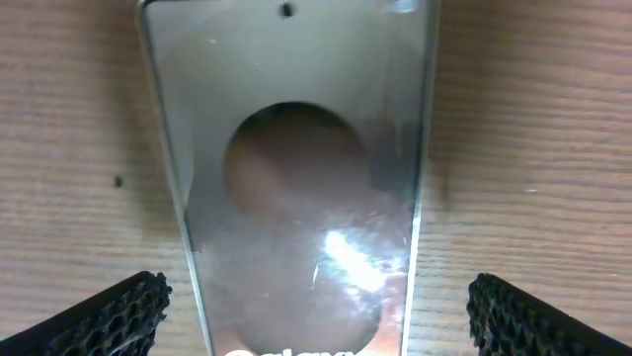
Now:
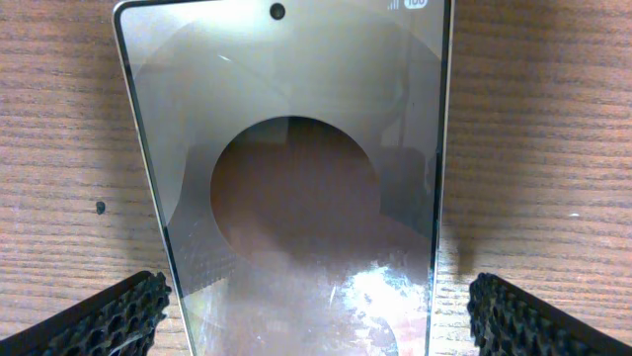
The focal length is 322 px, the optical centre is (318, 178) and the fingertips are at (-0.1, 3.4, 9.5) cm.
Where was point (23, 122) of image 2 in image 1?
[45, 103]
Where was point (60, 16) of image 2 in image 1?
[82, 6]
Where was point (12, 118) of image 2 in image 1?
[35, 99]
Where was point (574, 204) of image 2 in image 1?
[530, 181]
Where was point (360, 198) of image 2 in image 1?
[351, 174]
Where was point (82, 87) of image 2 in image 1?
[100, 72]
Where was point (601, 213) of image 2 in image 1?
[553, 189]
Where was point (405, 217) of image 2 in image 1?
[390, 190]
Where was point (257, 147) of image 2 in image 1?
[261, 130]
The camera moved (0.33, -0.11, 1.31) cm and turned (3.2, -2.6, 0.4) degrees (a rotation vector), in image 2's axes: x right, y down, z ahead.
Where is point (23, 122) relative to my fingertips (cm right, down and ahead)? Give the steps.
Match in image 1: (45, 103)
Lens distortion: small
With the camera's turn undone = (45, 103) rotated by (-3.2, 2.6, -0.4) degrees = (72, 126)
Disparity in x = 72 - 23 = 49 px
Pixels from centre = 72 - 318 = -246 px
Depth = (focal length × move right - pixels from centre × move ahead) / disparity = (322 × 0.33 - (-246) × 1.31) / 49 = (106.26 - (-322.26)) / 49 = 428.52 / 49 = 8.7 cm
Right of the camera = (x - centre x) × depth / focal length = (23 - 318) × 8.7 / 322 = -8.0 cm
Down from the camera = (y - centre y) × depth / focal length = (122 - 178) × 8.7 / 322 = -1.5 cm
Offset = (right, down, depth) - fingertips = (-8.0, -1.5, 8.7) - (-0.1, 3.4, 9.5) = (-7.9, -4.9, -0.8) cm
Between the fingers? no
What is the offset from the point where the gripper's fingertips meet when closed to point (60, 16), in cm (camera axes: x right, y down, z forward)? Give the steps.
Match in image 1: (82, 6)
Lens distortion: small
With the camera's turn undone = (82, 6) rotated by (-3.2, 2.6, -0.4) degrees = (109, 35)
Disparity in x = 109 - 60 = 49 px
Pixels from centre = 109 - 318 = -209 px
Depth = (focal length × move right - pixels from centre × move ahead) / disparity = (322 × 0.33 - (-209) × 1.31) / 49 = (106.26 - (-273.79)) / 49 = 380.05 / 49 = 7.8 cm
Right of the camera = (x - centre x) × depth / focal length = (60 - 318) × 7.8 / 322 = -6.2 cm
Down from the camera = (y - centre y) × depth / focal length = (16 - 178) × 7.8 / 322 = -3.9 cm
Offset = (right, down, depth) - fingertips = (-6.2, -3.9, 7.8) - (-0.1, 3.4, 9.5) = (-6.1, -7.3, -1.7) cm
Between the fingers? no
